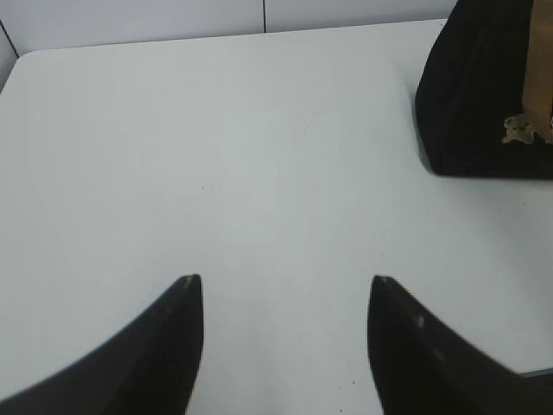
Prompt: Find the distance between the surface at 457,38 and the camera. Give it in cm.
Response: 38.7 cm

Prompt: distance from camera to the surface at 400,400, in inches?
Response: 3.6 in

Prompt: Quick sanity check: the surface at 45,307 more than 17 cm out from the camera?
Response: yes

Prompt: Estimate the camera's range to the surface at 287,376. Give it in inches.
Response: 12.1 in

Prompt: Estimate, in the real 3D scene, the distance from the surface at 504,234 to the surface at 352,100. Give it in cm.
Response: 24.5 cm

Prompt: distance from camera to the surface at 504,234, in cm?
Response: 40.0 cm

